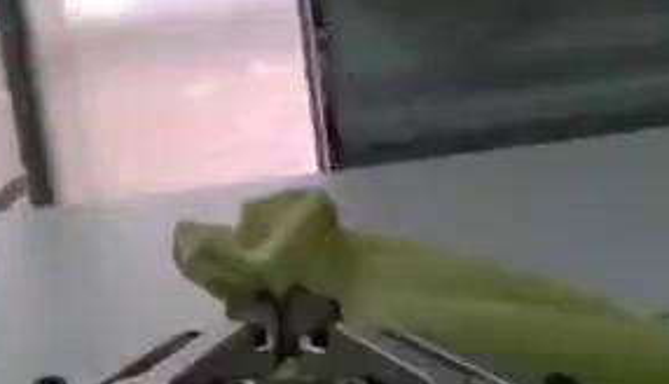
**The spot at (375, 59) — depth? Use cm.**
about 154.7 cm

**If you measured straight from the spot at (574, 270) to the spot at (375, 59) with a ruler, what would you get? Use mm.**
about 1177 mm

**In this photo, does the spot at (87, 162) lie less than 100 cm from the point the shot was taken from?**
no

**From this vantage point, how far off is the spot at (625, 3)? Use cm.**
about 155.2 cm

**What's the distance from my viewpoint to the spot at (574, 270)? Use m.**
about 0.411 m

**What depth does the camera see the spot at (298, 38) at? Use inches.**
about 67.4 in

